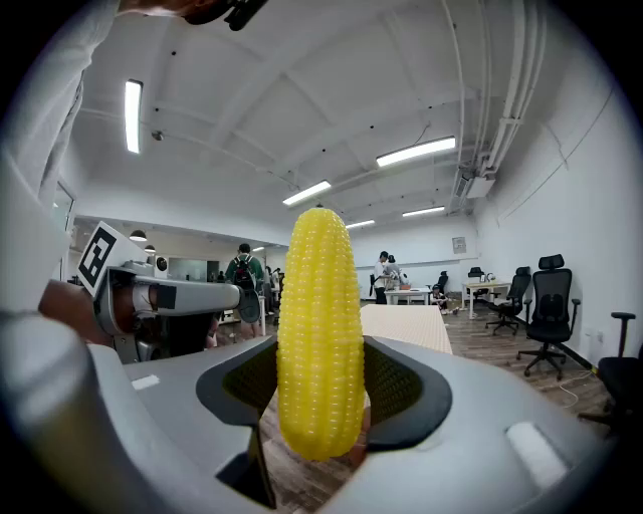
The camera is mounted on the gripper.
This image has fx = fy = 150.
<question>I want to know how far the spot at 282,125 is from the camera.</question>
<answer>about 215 cm</answer>
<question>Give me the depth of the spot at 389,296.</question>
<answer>about 291 cm</answer>
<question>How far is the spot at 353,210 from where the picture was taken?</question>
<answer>about 516 cm</answer>
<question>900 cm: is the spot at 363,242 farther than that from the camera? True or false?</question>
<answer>false</answer>
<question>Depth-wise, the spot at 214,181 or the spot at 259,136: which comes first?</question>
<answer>the spot at 259,136</answer>
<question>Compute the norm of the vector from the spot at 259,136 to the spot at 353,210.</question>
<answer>about 373 cm</answer>
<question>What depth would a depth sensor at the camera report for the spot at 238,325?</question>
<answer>about 305 cm</answer>
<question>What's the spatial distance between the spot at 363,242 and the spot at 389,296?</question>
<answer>about 361 cm</answer>
